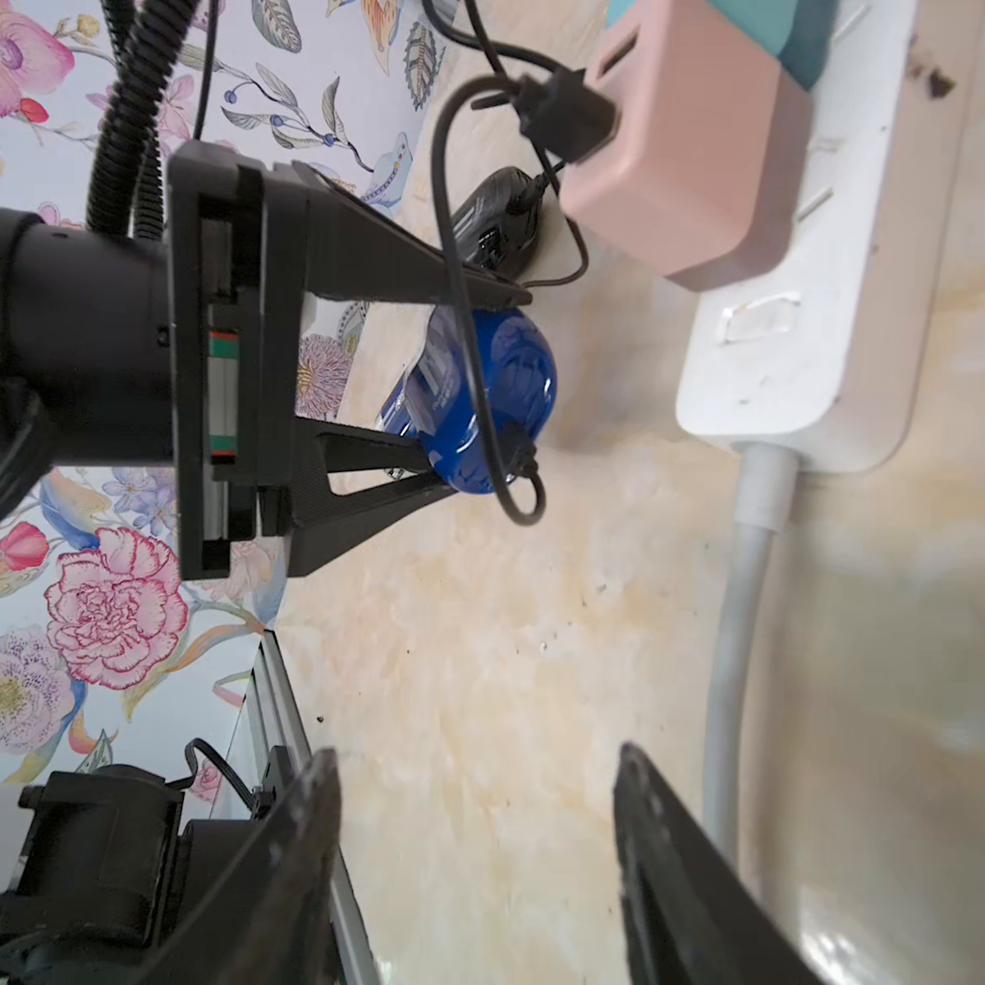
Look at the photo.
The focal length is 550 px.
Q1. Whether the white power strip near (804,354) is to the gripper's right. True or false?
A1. true

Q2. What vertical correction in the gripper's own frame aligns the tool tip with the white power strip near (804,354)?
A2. In the end effector's frame, the vertical correction needed to align with the white power strip near (804,354) is 0.06 m up.

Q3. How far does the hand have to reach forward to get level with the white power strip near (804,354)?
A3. The white power strip near (804,354) is 0.05 m ahead.

